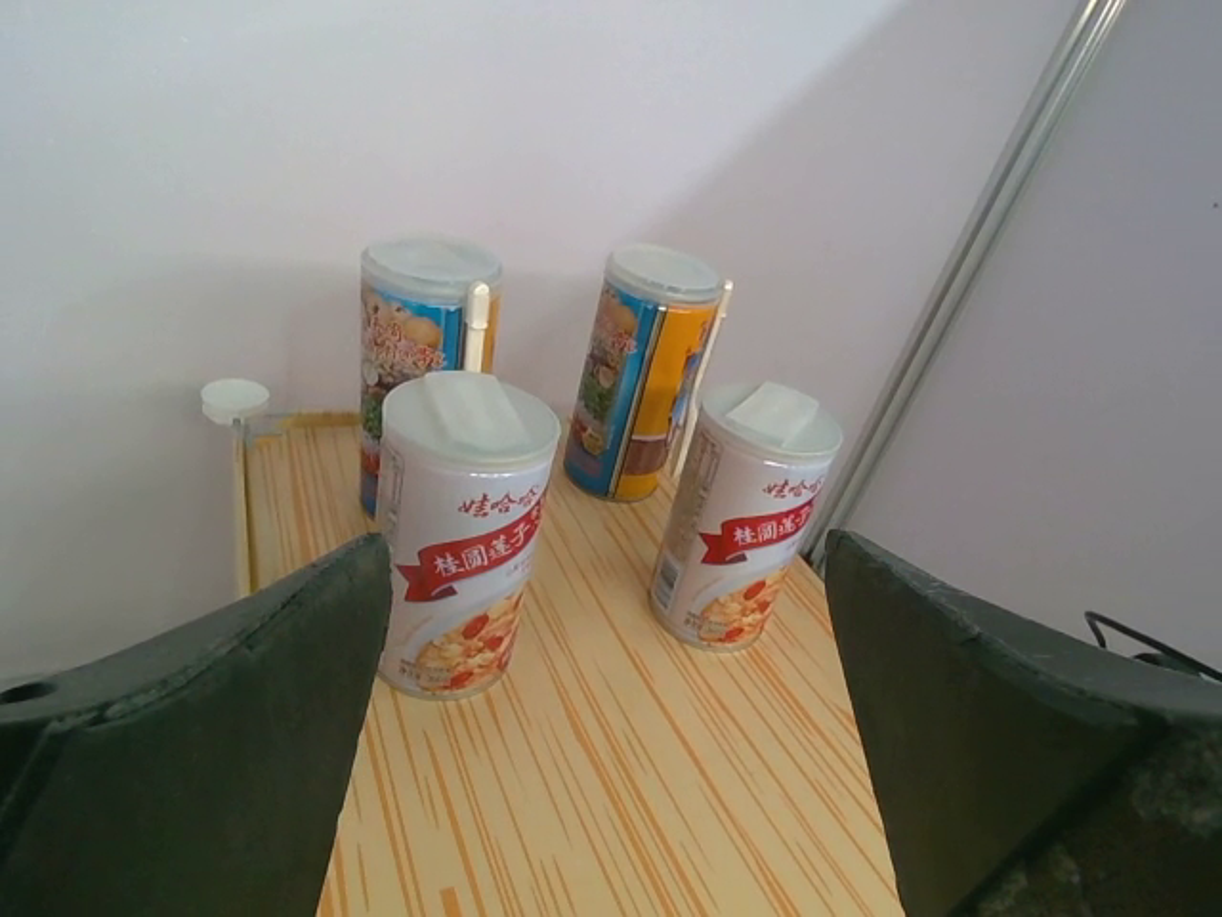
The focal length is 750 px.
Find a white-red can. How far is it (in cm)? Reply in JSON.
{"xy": [766, 444], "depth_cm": 31.8}
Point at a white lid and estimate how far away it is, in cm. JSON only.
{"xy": [472, 421], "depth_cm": 27.0}
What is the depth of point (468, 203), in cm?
54.9
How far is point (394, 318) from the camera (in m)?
0.335
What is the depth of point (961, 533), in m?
0.875
